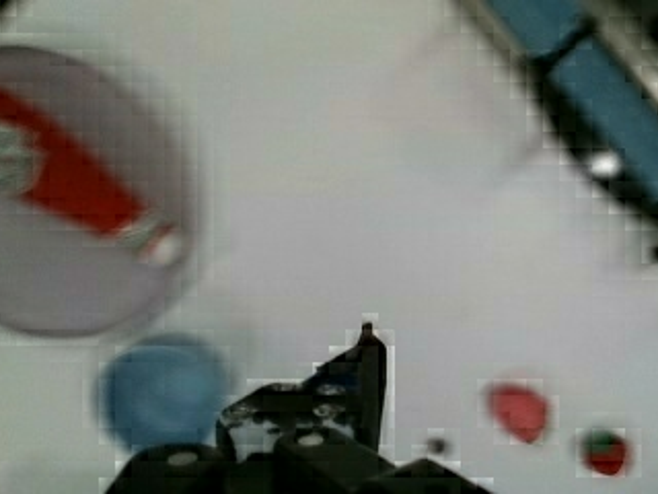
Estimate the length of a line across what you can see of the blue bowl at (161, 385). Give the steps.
True size ≈ 10.5 cm
Edges: (98, 399), (225, 383)
Apparent size = √((225 - 98)² + (399 - 383)²) = 128 px
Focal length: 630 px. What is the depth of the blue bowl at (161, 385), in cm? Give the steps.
Depth = focal length · true size / apparent size = 630 · 10.5 / 128 = 51.7 cm
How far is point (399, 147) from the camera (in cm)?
56.7
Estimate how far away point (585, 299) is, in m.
0.558
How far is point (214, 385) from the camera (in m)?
0.540
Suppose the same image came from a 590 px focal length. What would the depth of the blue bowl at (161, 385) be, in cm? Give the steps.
Depth = focal length · true size / apparent size = 590 · 10.5 / 128 = 48.4 cm
